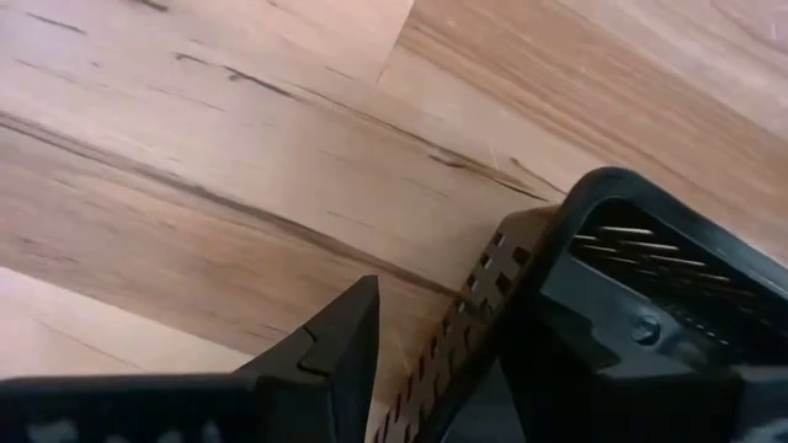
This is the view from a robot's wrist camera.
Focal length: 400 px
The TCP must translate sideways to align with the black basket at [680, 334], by 83 millimeters to the right.
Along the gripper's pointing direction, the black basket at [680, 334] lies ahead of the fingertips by 17 millimeters.
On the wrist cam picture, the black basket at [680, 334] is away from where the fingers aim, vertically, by 26 millimeters down.
